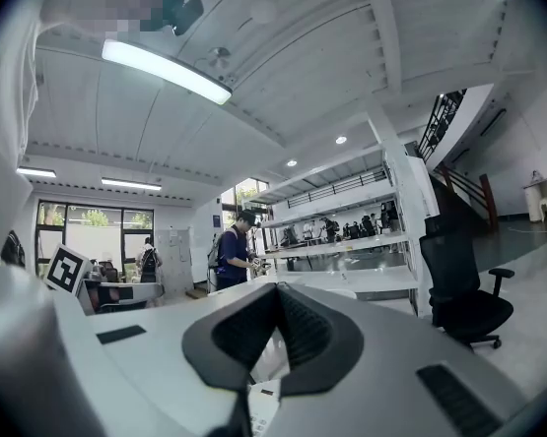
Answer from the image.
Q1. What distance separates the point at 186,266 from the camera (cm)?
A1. 390.1 cm

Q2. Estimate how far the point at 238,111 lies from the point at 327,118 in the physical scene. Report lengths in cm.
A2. 130.6 cm

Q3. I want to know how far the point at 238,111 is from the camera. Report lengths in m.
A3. 1.625 m

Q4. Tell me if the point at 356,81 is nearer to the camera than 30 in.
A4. nope

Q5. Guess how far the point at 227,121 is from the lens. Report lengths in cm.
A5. 182.8 cm

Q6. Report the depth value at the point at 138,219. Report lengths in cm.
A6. 367.8 cm

